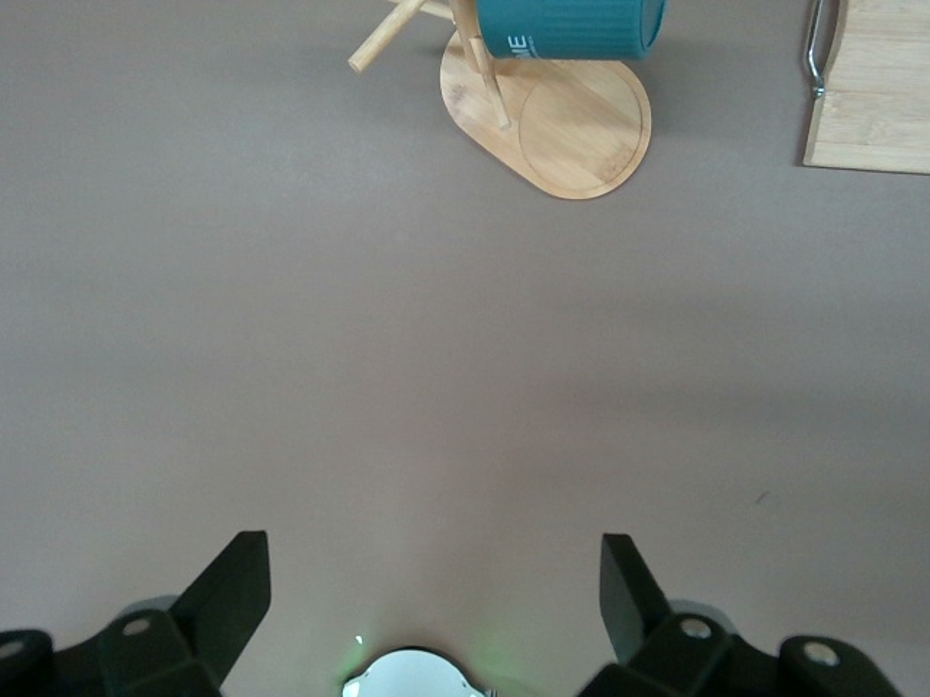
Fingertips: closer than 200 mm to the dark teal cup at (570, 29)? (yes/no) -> No
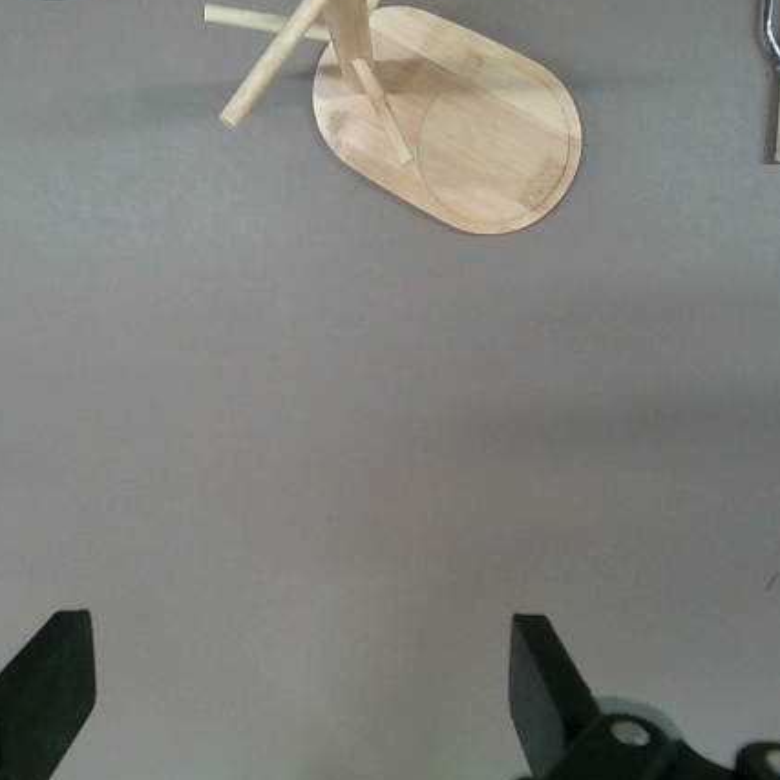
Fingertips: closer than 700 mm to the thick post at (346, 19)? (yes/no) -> Yes
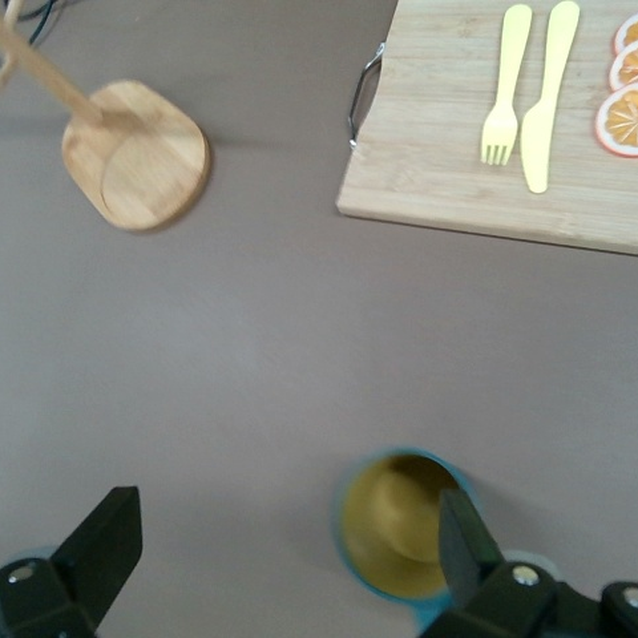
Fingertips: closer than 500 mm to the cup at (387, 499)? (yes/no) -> Yes
